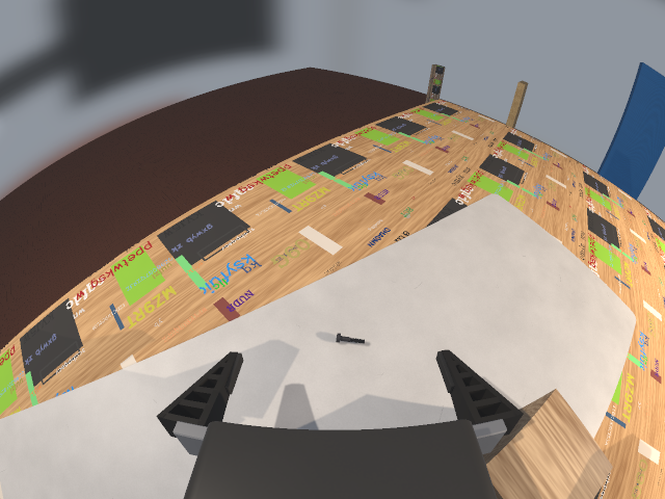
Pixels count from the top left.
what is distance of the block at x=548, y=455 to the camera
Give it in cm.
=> 7.9
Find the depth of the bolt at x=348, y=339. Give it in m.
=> 0.165
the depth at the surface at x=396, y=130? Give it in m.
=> 0.398
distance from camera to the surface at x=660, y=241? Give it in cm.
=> 26.3
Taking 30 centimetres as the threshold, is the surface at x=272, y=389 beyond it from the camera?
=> nope
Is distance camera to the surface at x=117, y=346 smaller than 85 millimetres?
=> nope
